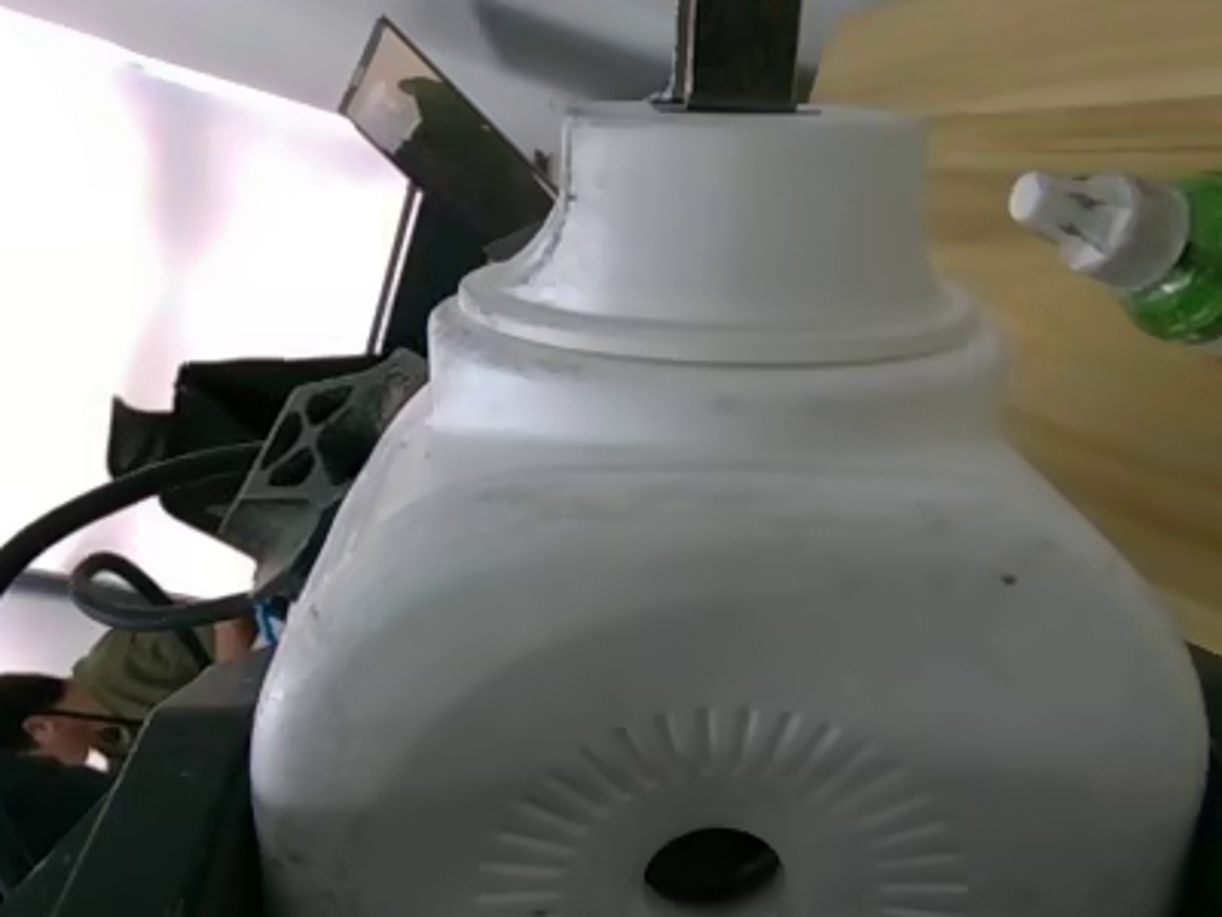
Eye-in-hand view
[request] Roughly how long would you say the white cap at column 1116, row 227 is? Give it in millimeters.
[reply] 45 millimeters
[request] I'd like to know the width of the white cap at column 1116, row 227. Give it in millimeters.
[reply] 24 millimeters
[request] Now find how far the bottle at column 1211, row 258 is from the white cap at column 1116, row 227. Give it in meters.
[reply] 0.028 meters
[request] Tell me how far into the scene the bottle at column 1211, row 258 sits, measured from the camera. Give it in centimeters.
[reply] 30.2 centimeters
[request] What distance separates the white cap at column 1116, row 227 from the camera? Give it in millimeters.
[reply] 297 millimeters
